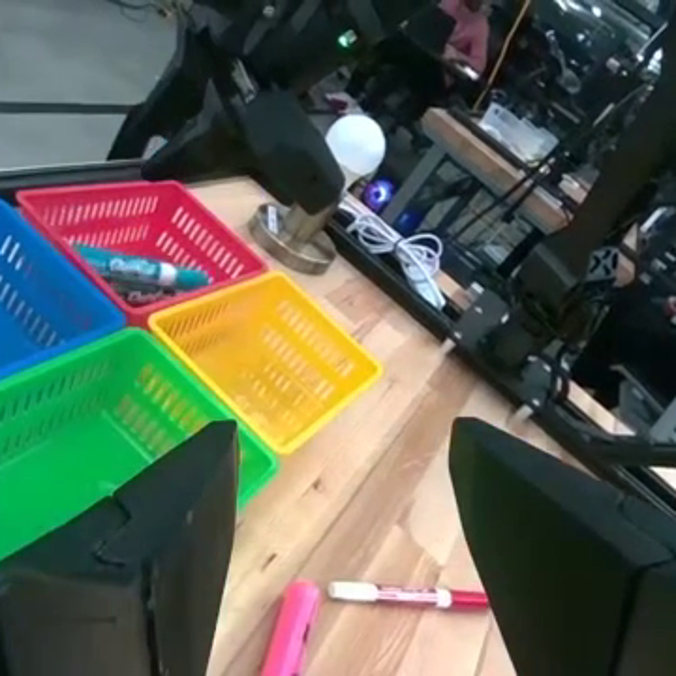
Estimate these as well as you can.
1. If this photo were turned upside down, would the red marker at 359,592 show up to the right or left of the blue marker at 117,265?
left
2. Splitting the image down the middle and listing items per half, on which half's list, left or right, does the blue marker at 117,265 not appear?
right
